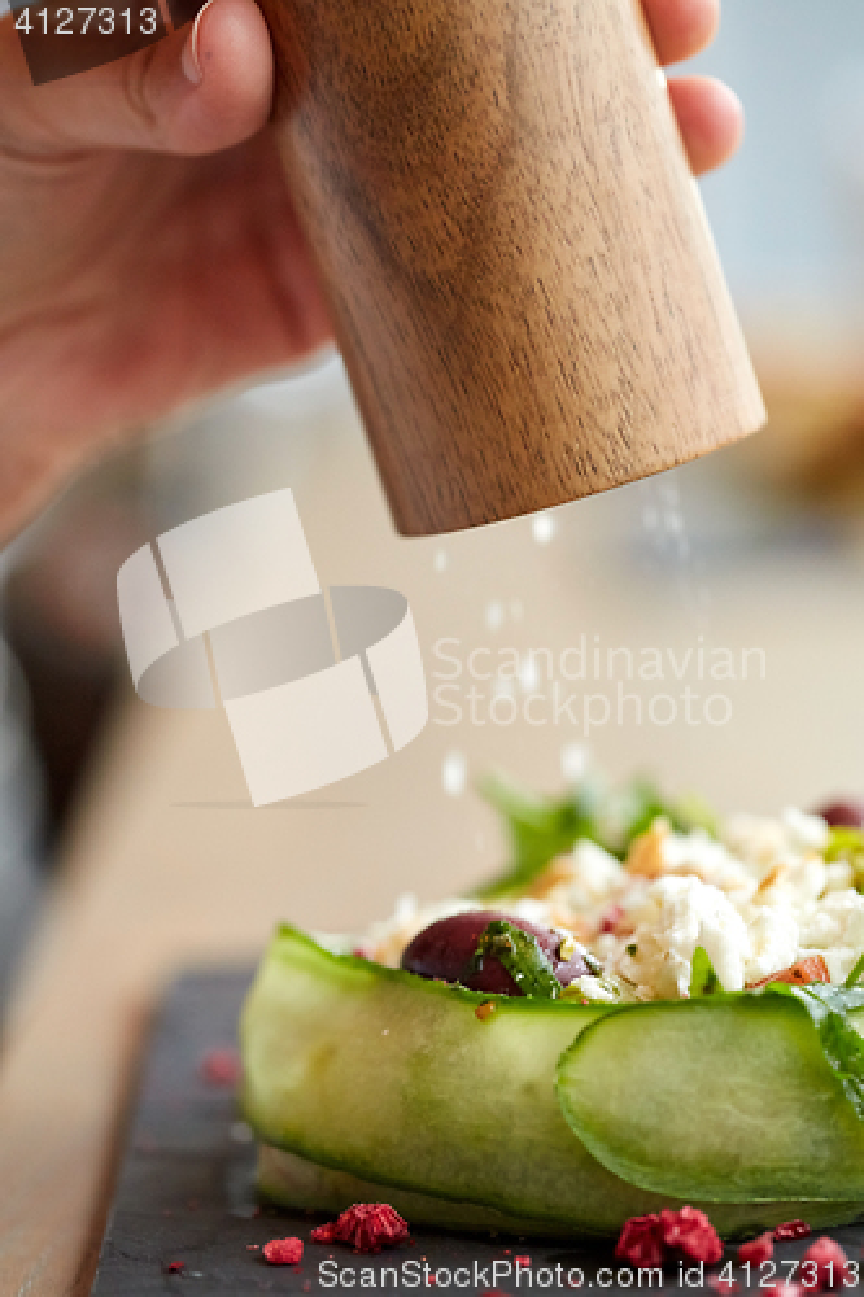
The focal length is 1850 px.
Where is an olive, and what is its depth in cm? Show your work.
Position in the image: (491, 976)
Endpoints: (406, 950), (595, 966)
Apparent size = √((595 − 406)² + (966 − 950)²) = 190 px
Physical size ≈ 2.4 cm
Distance = focal length × physical size ÷ apparent size = 1850 × 2.4 ÷ 190 = 23.4 cm
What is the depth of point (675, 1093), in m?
0.217
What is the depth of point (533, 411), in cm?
21.7
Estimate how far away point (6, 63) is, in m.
0.235
